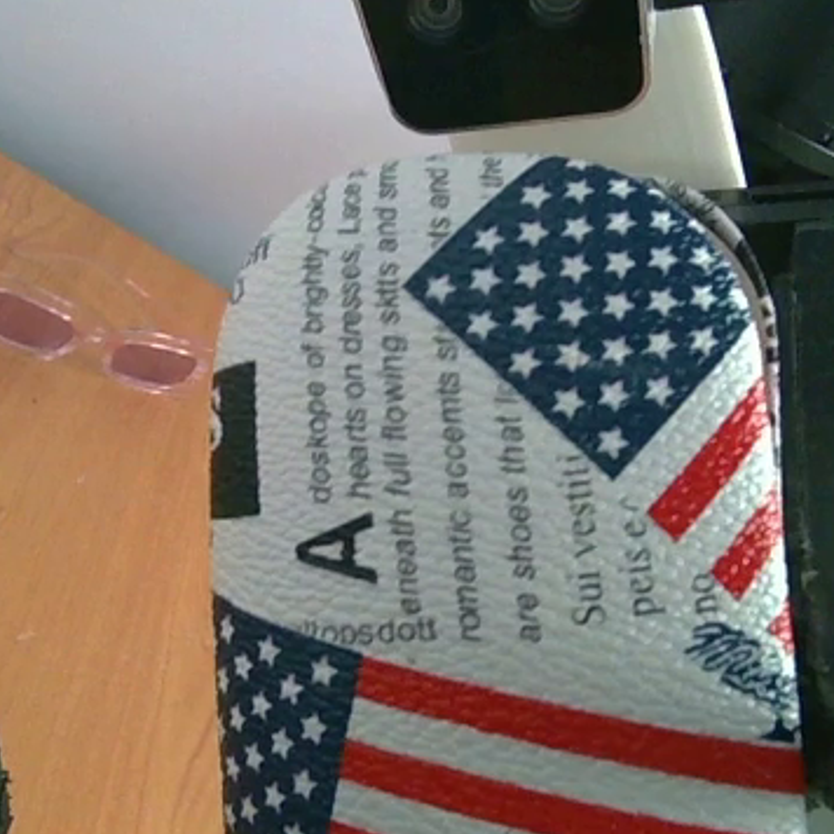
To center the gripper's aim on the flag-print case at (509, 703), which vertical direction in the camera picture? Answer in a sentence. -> The gripper should go up.
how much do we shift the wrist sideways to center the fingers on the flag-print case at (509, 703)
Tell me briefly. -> Around 8 mm to the right.
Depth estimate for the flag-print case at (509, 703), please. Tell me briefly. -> 82 mm.
